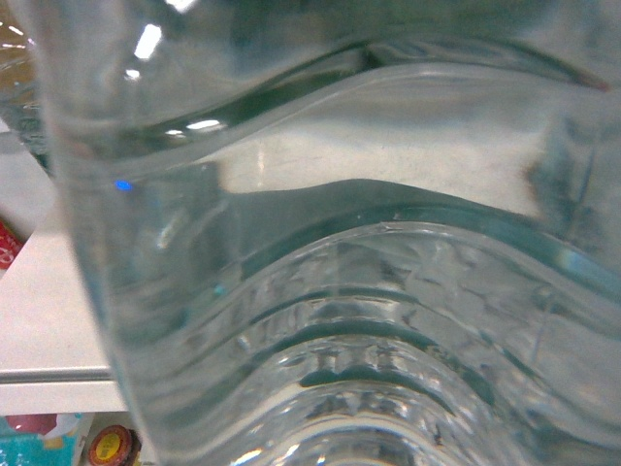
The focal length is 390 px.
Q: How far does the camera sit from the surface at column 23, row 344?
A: 0.291m
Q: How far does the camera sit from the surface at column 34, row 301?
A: 0.320m
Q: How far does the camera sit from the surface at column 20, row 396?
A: 0.270m
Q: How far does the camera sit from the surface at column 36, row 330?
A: 0.298m
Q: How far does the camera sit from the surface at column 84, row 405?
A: 0.268m
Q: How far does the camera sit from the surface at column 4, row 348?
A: 0.290m
